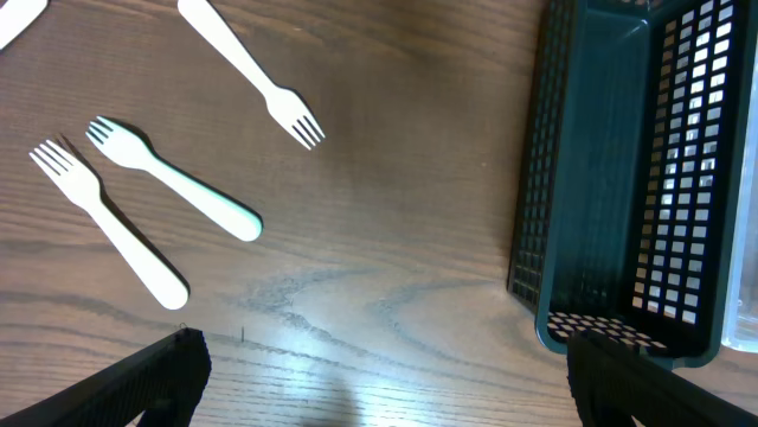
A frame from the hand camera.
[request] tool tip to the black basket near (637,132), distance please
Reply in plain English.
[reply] The gap from the gripper tips to the black basket is around 35.1 centimeters.
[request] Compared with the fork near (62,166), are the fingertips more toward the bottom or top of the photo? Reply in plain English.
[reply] The fingertips are closer to the bottom edge than the fork near (62,166).
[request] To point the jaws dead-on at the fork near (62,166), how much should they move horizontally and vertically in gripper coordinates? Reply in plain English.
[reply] The alignment correction needed for the fork near (62,166) in gripper coordinates is 25.3 centimeters to the left and 2.7 centimeters down.
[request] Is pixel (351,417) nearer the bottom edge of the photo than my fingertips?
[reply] Yes.
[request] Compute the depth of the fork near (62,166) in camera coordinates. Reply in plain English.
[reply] The estimated depth of the fork near (62,166) from the camera is 30.1 centimeters.
